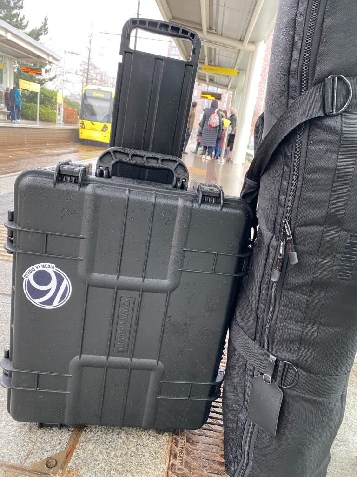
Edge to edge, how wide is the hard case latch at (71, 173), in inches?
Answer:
I'd estimate 2.6in.
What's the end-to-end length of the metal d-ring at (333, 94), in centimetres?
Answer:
Roughly 6.7cm.
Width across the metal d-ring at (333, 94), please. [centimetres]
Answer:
Something like 4.4cm.
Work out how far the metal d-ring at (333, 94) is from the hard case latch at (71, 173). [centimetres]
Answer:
Close to 46.5cm.
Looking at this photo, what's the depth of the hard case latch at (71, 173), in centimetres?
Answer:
I'd estimate 88.6cm.
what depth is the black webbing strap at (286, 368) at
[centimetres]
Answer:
Looks like 90.9cm.
